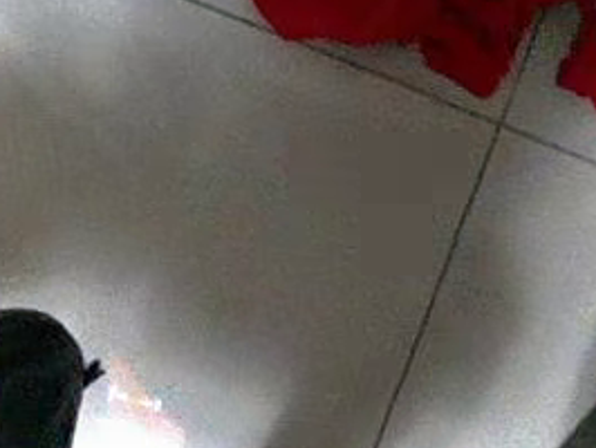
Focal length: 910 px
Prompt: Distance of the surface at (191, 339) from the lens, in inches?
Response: I'd estimate 26.0 inches.

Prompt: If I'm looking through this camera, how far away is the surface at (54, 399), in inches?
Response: I'd estimate 3.6 inches.

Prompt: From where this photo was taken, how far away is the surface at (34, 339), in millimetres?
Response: 91 millimetres or so.

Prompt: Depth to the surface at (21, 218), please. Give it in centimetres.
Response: Depth: 65.8 centimetres.

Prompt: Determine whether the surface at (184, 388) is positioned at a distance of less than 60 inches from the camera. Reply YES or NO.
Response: YES

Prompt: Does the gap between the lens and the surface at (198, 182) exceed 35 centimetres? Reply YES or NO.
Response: YES

